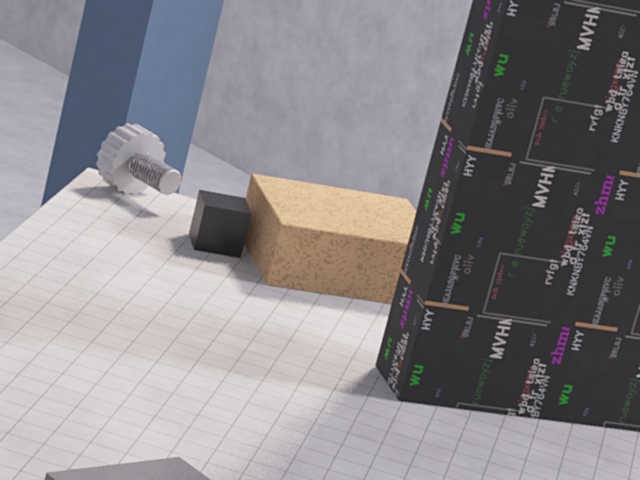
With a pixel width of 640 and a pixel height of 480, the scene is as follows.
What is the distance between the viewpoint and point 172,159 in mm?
3239

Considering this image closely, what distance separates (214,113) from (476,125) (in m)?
3.533

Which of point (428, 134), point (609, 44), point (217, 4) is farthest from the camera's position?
point (428, 134)

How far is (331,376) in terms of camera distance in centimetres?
157.3

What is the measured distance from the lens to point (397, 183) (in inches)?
184.60

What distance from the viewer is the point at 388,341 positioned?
1.590 m

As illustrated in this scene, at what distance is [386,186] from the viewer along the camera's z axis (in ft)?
15.448

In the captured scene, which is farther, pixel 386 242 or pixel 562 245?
pixel 386 242

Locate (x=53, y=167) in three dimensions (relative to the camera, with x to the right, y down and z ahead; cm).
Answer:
(-30.8, -8.4, 291.8)

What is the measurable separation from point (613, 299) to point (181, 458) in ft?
1.088

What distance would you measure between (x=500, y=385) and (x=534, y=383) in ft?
0.073

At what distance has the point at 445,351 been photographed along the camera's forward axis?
61.21 inches

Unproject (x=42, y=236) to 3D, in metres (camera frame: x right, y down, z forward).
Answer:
(-0.186, -0.002, 1.690)

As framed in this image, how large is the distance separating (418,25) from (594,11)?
314.4 cm

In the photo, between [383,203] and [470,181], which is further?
[383,203]

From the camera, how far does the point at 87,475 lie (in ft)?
4.361

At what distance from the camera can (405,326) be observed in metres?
1.565

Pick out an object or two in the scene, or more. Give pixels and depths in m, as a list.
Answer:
- box [327, 238]: 1.703 m
